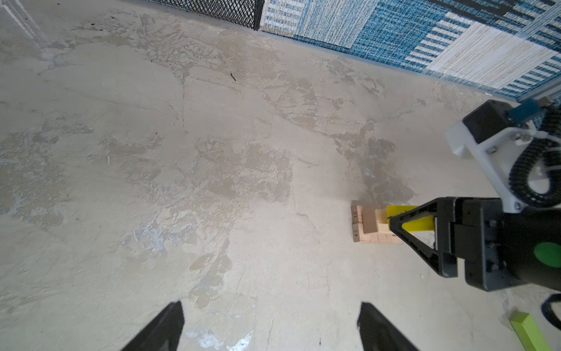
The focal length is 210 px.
Prompt: Say the depth of pixel x=437, y=161. No need to be exact.
Response: around 430 millimetres

Prompt: Pixel x=124, y=130 — depth? No need to be exact.
Response: around 271 millimetres

Prompt: What is the distance between the camera and pixel x=520, y=227? No need to be exact.
Response: around 171 millimetres

Prompt: Am I right that pixel x=467, y=258 is closer to the camera than pixel x=349, y=33, or not?
Response: yes

